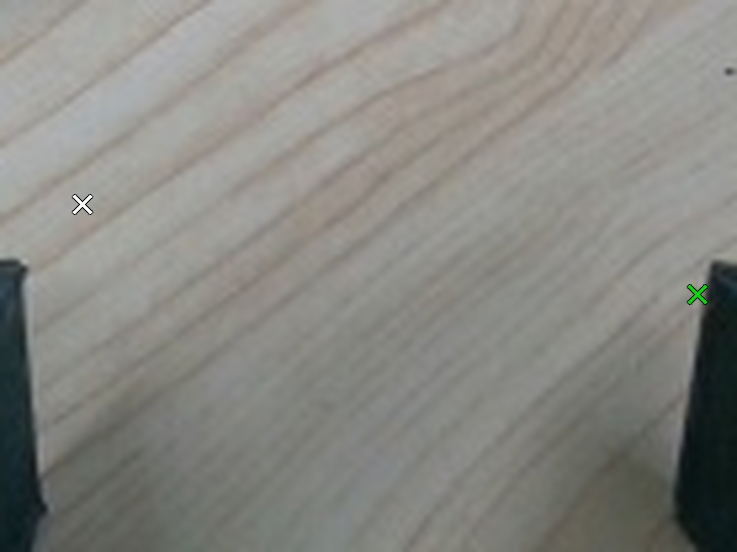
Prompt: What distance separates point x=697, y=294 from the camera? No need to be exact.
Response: Somewhere near 12 cm.

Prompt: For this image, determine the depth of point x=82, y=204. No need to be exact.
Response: The camera is 12 cm from point x=82, y=204.

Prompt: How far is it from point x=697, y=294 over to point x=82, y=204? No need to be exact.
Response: Around 6 cm, point to point.

